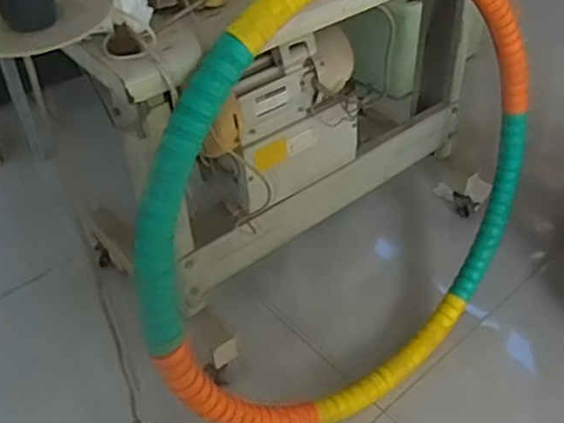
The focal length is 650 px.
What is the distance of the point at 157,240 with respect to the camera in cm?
84.2

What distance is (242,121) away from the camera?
3.299ft

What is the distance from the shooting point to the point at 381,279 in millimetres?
1624

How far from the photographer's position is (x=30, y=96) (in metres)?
1.759

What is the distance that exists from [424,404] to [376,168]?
1.198 metres

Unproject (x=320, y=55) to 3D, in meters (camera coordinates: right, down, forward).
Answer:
(0.063, -0.253, 1.041)

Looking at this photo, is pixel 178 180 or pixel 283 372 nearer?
pixel 178 180

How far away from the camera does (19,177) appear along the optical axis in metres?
1.992

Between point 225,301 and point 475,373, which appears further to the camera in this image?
point 475,373

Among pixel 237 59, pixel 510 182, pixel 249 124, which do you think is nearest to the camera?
pixel 237 59

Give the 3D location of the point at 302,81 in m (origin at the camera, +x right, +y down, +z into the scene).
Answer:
(0.034, -0.211, 1.048)

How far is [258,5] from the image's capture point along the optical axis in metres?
0.798

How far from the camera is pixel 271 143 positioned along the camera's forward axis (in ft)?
3.530

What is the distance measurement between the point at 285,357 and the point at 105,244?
51.8 cm

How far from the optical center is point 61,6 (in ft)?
1.766

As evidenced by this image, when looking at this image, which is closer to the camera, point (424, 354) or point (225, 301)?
point (424, 354)

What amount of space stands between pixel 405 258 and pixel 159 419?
2.294ft

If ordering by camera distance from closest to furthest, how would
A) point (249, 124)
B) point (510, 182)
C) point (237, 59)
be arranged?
point (237, 59)
point (249, 124)
point (510, 182)

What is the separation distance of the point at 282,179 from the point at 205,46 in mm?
330

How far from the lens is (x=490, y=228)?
1.394 m

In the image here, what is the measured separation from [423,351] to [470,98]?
1190 millimetres

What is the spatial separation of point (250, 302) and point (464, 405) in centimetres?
123.4

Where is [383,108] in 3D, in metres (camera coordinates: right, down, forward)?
(0.340, -0.343, 2.142)
